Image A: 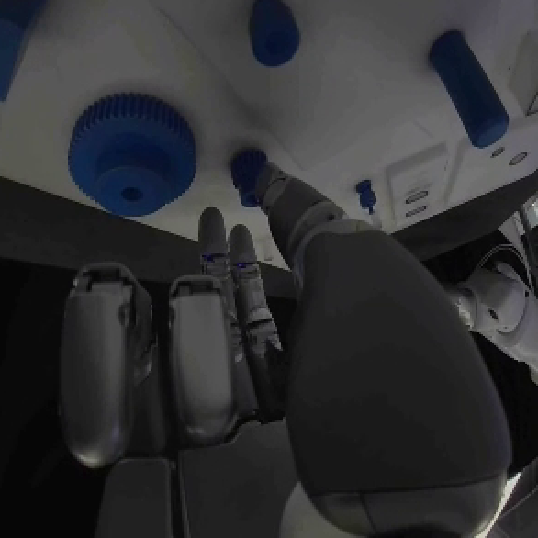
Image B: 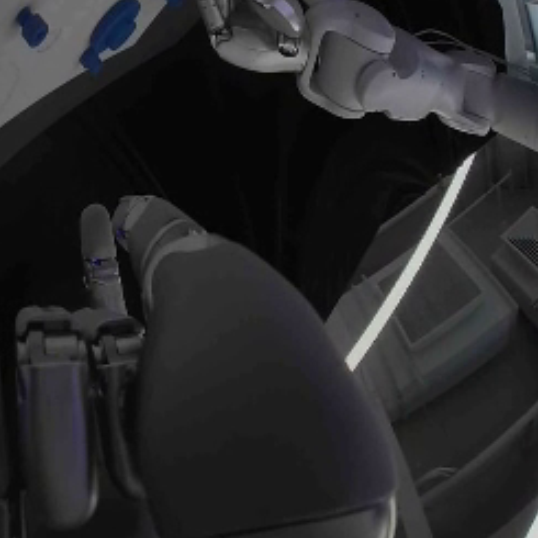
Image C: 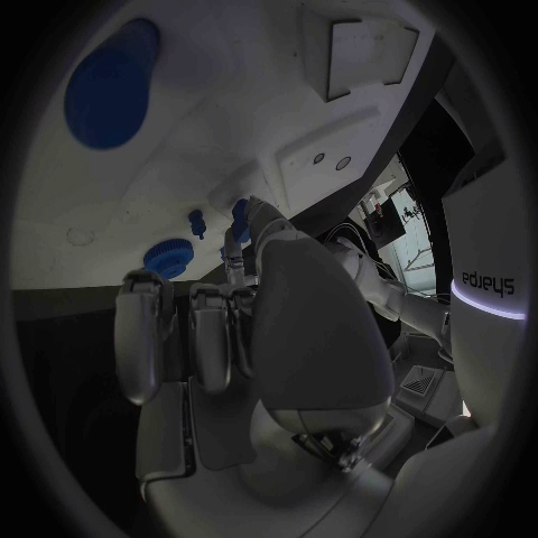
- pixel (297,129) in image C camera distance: 0.098 m.
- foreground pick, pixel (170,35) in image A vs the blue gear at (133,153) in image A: Pixel (170,35) in image A.
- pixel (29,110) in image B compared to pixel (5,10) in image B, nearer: Pixel (5,10) in image B.
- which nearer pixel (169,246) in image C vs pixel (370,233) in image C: Pixel (169,246) in image C.
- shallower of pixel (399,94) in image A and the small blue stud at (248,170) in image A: Pixel (399,94) in image A.
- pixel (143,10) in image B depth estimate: 0.284 m.
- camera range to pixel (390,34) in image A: 0.066 m.
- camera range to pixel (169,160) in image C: 0.072 m.
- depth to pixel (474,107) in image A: 0.059 m.
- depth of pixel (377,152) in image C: 0.184 m.
